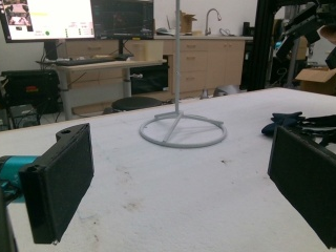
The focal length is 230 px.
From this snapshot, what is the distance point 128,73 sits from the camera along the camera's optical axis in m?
2.058

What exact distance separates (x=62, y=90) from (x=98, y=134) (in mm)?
1528

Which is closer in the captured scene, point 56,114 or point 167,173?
point 167,173

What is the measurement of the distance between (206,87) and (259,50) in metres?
1.772

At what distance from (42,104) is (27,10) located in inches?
50.37

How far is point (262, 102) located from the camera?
0.541 m

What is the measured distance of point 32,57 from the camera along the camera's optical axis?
2.601m

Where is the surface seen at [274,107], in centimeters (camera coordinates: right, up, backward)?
(23.1, 4.0, -50.4)

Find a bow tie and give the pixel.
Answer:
(326, 121)

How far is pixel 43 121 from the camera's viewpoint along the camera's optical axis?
7.456ft

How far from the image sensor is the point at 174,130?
37.7 centimetres

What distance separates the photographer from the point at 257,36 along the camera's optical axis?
156.9 centimetres

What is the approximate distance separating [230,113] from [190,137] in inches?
5.83

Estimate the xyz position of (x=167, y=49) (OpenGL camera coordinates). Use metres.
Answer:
(-0.009, 0.958, -2.830)

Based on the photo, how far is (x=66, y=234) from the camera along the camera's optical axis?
0.558 feet

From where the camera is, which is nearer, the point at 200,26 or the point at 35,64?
the point at 35,64

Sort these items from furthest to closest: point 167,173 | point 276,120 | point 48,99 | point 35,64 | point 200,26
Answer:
1. point 200,26
2. point 35,64
3. point 48,99
4. point 276,120
5. point 167,173

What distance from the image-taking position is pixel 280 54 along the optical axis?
416 millimetres
